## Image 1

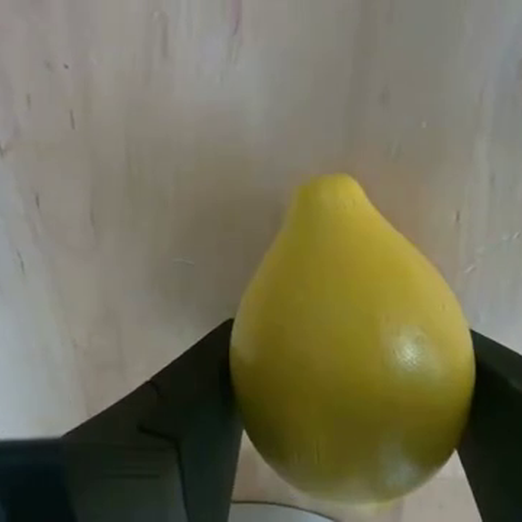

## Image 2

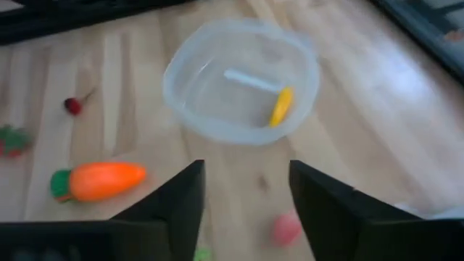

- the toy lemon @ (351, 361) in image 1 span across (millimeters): 47
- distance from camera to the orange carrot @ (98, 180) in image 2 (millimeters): 232
